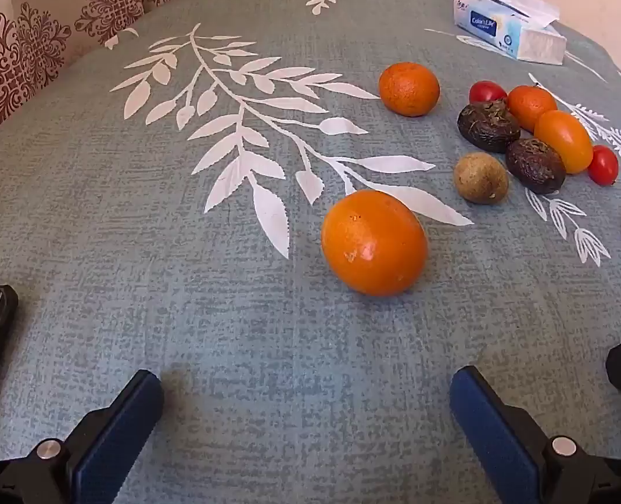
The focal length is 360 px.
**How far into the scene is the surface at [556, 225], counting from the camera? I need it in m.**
0.158 m

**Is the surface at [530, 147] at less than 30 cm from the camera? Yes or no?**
yes

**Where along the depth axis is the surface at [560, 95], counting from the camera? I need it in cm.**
25.9 cm

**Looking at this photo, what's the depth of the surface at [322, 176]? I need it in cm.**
17.7 cm

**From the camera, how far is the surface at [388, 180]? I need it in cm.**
17.5 cm

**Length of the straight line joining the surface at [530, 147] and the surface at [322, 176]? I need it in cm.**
11.9 cm

